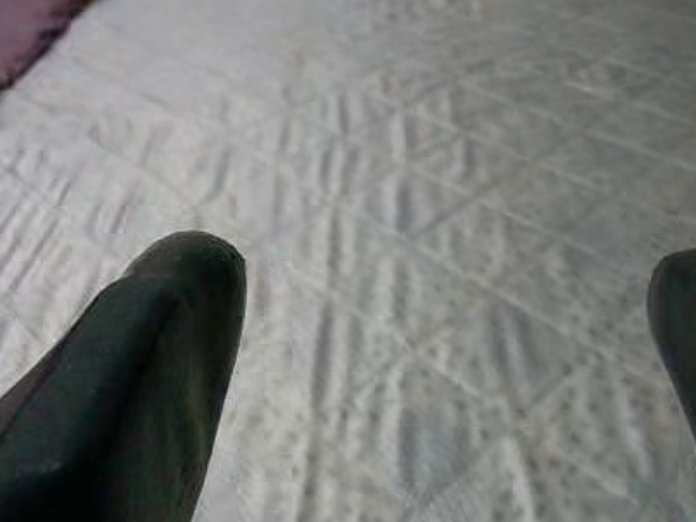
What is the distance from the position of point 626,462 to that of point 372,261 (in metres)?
0.28

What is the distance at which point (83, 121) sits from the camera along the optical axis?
87.7 cm

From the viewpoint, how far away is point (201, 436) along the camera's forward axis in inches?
3.56

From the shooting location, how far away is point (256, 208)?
0.71 m

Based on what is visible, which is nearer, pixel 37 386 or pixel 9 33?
pixel 37 386

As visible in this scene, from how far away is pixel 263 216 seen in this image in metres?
0.70

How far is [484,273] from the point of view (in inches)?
24.02

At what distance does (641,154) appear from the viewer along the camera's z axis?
0.73m

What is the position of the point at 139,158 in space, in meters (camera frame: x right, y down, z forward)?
(-0.233, -0.115, 0.802)

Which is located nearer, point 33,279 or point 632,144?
point 33,279

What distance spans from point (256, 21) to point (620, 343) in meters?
0.78

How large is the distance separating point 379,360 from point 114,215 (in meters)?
0.34

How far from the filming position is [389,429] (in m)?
0.50

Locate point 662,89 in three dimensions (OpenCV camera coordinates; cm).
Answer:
(39.0, -21.3, 83.1)

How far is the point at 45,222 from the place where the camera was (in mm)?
727

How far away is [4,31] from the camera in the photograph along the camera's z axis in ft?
3.42

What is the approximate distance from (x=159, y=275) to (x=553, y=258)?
570mm

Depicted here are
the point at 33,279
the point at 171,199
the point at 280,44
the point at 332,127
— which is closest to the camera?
the point at 33,279

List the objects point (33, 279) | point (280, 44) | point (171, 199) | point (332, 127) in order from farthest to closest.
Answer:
point (280, 44)
point (332, 127)
point (171, 199)
point (33, 279)

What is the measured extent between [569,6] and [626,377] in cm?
72.8

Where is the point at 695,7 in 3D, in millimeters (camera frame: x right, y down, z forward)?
(523, -382, 1000)

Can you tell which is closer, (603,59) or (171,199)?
(171,199)

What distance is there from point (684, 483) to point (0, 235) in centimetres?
64.7
